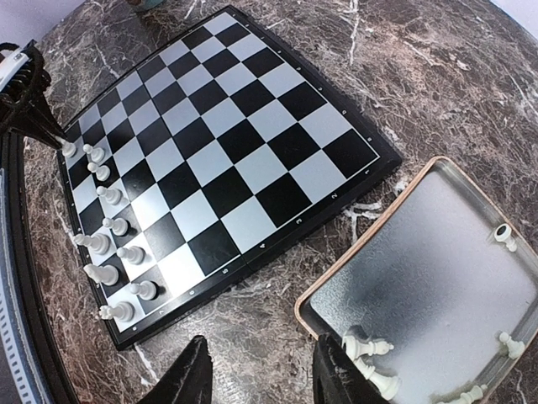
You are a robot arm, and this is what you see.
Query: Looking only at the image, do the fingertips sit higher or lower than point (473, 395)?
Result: higher
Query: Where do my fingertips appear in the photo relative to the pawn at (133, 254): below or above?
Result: below
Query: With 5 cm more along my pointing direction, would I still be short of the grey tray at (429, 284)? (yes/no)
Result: yes
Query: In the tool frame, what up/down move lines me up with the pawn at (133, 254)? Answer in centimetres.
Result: down: 4.5 cm
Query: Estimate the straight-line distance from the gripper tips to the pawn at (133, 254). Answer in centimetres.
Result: 16.3 cm
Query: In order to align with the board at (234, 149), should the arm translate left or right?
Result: left
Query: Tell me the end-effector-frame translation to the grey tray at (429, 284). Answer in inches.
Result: right: 4.9 in, down: 1.9 in, forward: 3.1 in
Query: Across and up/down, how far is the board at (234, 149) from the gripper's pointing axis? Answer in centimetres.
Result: left: 2.3 cm, up: 2.6 cm
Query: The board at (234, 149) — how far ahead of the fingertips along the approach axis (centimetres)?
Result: 16.7 cm
